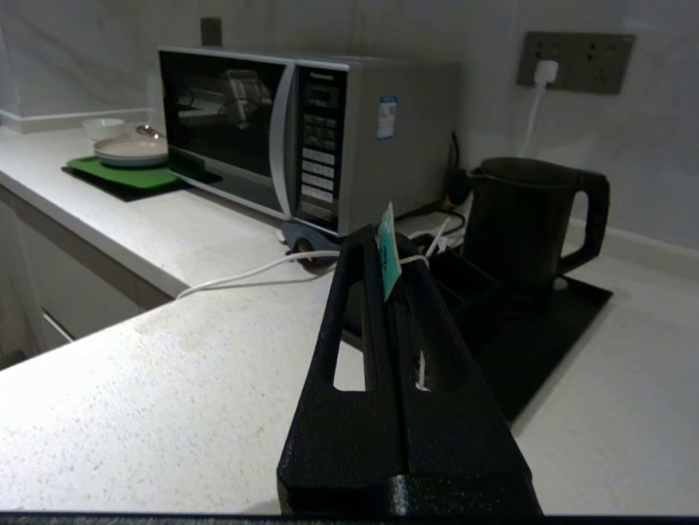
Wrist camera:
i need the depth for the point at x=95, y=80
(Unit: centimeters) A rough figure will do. Around 146 cm.
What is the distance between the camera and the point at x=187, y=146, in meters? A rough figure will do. It's 0.92 m away.
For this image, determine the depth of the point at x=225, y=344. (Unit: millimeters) Roughly 531 mm from the viewpoint.
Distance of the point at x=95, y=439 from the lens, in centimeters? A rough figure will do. The camera is 40 cm from the point at x=95, y=439.
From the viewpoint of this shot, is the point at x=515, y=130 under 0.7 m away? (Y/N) N.
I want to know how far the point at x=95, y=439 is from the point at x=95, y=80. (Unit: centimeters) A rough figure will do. Looks like 140 cm.
